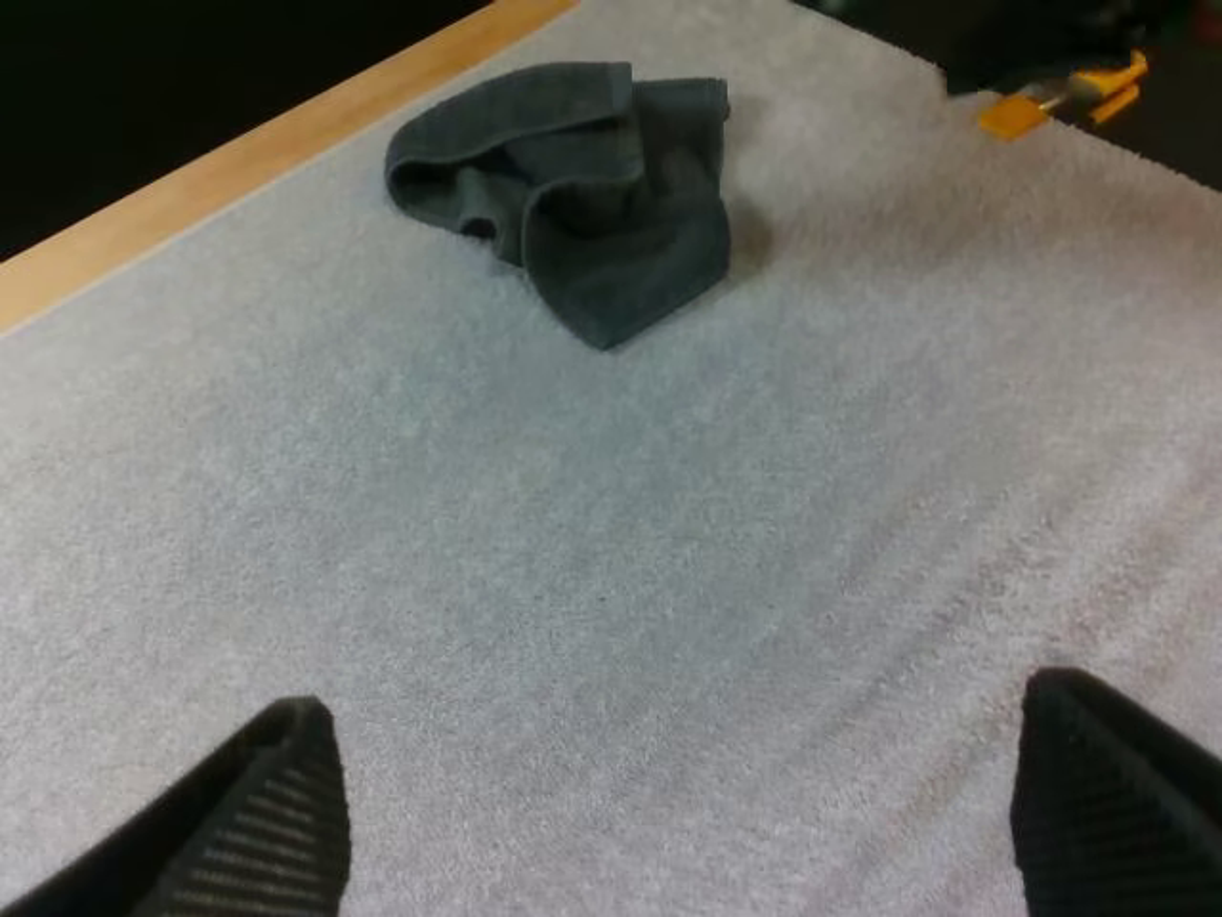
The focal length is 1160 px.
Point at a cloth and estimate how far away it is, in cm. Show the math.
Location: (587, 170)
Opposite edges: (401, 206), (724, 206)
Apparent span = 724 - 401 = 323 px
Real span ≈ 17.6 cm
Distance from the camera = focal length · real span / apparent span = 1160 · 17.6 / 323 = 63.2 cm
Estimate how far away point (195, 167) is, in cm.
67.6
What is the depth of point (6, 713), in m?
0.458
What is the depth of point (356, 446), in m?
0.540
